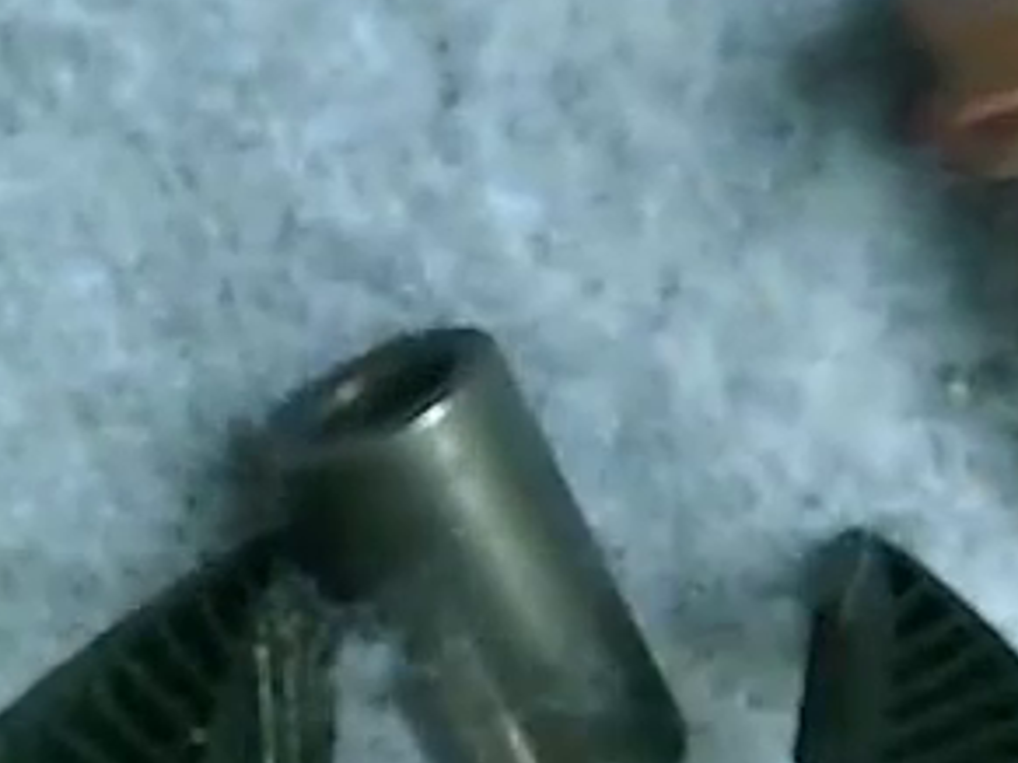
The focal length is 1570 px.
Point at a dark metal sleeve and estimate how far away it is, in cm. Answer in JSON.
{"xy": [432, 509], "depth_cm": 10.3}
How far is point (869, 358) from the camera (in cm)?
11.3
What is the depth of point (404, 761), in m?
0.125
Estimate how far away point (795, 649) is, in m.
0.121
